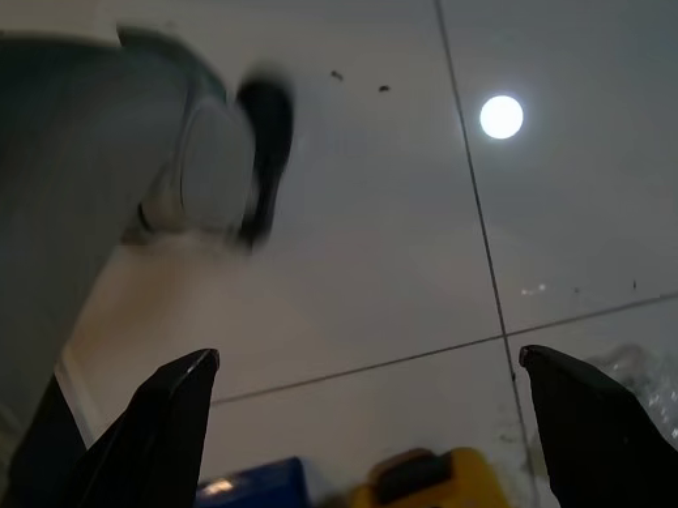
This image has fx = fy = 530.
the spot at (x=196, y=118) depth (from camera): 0.251 meters.
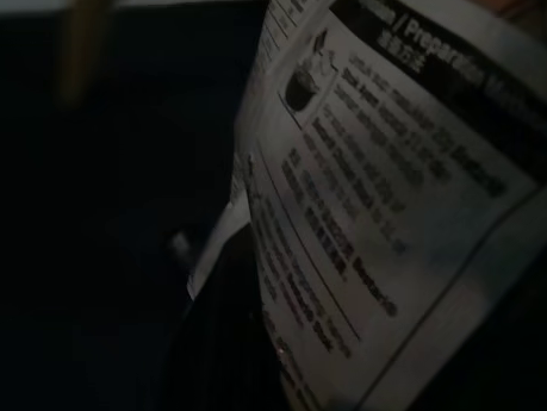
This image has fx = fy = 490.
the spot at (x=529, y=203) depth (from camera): 0.063 meters.
